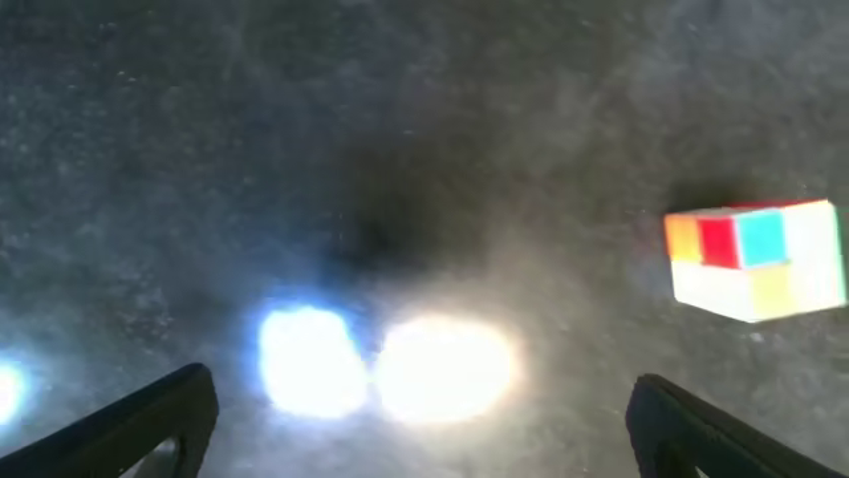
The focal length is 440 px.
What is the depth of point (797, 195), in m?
0.253
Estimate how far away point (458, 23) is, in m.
0.230
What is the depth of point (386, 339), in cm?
23.5
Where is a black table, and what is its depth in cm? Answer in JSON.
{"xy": [399, 133], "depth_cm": 23.1}
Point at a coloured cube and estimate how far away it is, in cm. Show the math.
Position in the image: (755, 259)
Opposite edges: (750, 208), (760, 320)
Apparent size = sqrt((760 - 750)^2 + (320 - 208)^2) = 112 px
Actual size ≈ 5.3 cm
Depth = focal length * actual size / apparent size = 440 * 5.3 / 112 = 20.8 cm
